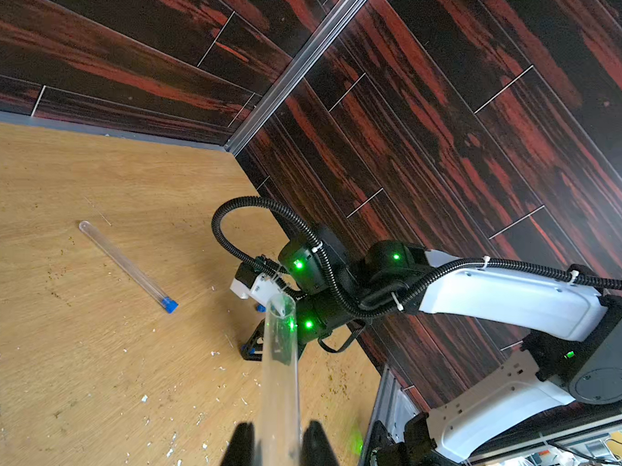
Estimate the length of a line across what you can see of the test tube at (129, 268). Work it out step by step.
True size ≈ 16.5 cm
Edges: (81, 222), (174, 310)
Apparent size = √((174 − 81)² + (310 − 222)²) = 128 px
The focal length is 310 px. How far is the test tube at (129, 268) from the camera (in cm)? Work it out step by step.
Distance from the camera = focal length × true size / apparent size = 310 × 16.5 / 128 = 40.0 cm
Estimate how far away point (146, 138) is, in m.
0.61
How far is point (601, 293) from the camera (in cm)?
32.7
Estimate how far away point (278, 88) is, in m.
0.77
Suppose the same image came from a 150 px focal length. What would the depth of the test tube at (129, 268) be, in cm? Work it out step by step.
Distance from the camera = focal length × true size / apparent size = 150 × 16.5 / 128 = 19.3 cm
